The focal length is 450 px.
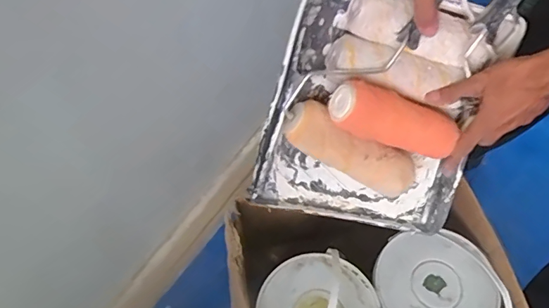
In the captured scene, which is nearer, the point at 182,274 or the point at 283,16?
the point at 283,16

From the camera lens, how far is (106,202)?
680 millimetres

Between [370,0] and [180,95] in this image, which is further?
[180,95]

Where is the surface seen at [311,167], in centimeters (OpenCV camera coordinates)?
(4.9, 1.7, 59.0)

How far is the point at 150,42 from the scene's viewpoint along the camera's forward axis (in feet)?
1.893

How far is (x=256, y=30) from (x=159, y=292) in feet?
1.732

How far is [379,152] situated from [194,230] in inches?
19.71

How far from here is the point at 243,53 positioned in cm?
75.3

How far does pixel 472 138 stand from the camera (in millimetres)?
540

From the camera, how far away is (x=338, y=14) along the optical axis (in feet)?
1.761

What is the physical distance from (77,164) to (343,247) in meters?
0.518

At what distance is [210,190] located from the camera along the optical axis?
3.118ft

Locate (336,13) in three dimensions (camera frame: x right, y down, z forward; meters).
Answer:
(0.075, -0.169, 0.536)

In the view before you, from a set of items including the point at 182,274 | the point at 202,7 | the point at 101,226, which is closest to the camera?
the point at 202,7

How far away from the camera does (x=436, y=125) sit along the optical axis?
52.8 cm

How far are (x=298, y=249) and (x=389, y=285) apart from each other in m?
0.270

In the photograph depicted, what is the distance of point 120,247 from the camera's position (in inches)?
29.96

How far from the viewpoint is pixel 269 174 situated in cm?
58.4

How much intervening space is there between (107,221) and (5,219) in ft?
0.532

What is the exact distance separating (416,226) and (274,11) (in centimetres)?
41.9

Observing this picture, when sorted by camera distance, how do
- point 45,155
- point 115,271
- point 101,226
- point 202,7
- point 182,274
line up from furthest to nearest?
point 182,274
point 115,271
point 101,226
point 202,7
point 45,155

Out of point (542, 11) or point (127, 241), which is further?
point (127, 241)

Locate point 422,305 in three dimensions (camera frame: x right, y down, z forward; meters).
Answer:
(0.204, 0.208, 0.612)
